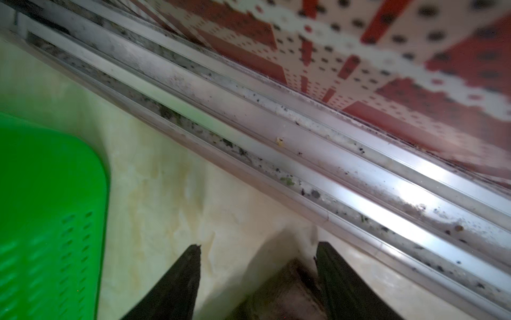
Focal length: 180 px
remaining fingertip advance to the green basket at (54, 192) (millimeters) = 11
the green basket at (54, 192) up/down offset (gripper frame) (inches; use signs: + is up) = 1.3
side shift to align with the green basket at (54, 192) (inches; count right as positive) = -4.1
